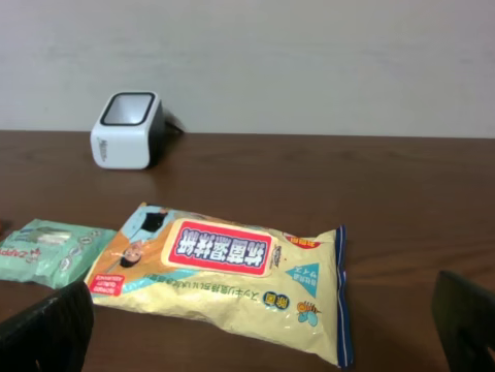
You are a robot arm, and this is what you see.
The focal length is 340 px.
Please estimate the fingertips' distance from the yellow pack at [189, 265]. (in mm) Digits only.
186
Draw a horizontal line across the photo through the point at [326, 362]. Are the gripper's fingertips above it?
yes
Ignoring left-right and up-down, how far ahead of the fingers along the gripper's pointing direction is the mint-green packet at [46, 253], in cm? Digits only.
17.7
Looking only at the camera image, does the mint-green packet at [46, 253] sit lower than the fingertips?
no
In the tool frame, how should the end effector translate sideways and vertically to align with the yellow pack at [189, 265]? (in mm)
left by 53, down by 100
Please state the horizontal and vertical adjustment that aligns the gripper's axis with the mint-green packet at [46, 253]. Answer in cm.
left by 19.1, down by 11.3
